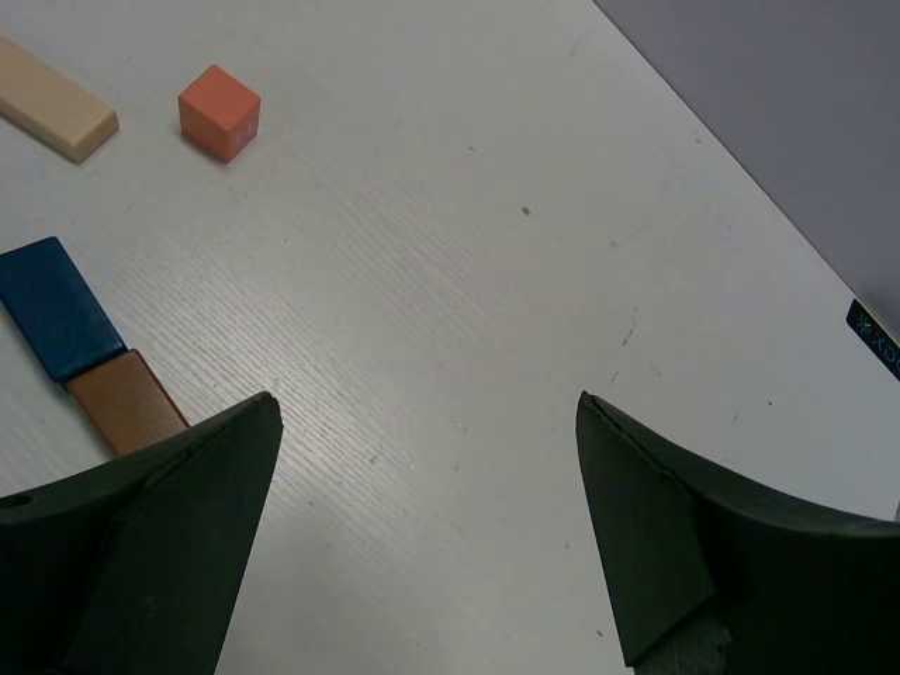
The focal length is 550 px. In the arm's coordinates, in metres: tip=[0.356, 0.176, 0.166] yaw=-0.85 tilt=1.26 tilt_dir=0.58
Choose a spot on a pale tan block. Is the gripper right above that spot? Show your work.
Pale tan block: pixel (42, 101)
Where the gripper would land: (323, 469)
Error right in the picture ≈ -0.153 m
Error up in the picture ≈ 0.162 m
Picture right, in the arm's axes = (cos(yaw), sin(yaw)) = (cos(-0.85), sin(-0.85)) = (0.660, -0.751)
Picture up, in the arm's axes = (-sin(yaw), cos(yaw)) = (0.751, 0.660)
Move = error right × picture right + error up × picture up = -0.153 × (0.660, -0.751) + 0.162 × (0.751, 0.660) = (0.021, 0.222) m
Target = tip + move = (0.356, 0.176) + (0.021, 0.222) = (0.377, 0.398) m
Distance to move = √(0.021² + 0.222²) = 0.223 m
Lined up (within 0.02 m)? 0.223 ≥ 0.02, so no
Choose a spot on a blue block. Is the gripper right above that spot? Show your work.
Blue block: pixel (66, 329)
Where the gripper would land: (323, 469)
Error right in the picture ≈ -0.118 m
Error up in the picture ≈ 0.048 m
Picture right, in the arm's axes = (cos(yaw), sin(yaw)) = (cos(-0.85), sin(-0.85)) = (0.660, -0.751)
Picture up, in the arm's axes = (-sin(yaw), cos(yaw)) = (0.751, 0.660)
Move = error right × picture right + error up × picture up = -0.118 × (0.660, -0.751) + 0.048 × (0.751, 0.660) = (-0.042, 0.120) m
Target = tip + move = (0.356, 0.176) + (-0.042, 0.120) = (0.314, 0.296) m
Distance to move = √((-0.042)² + 0.120²) = 0.127 m
Lined up (within 0.02 m)? 0.127 ≥ 0.02, so no
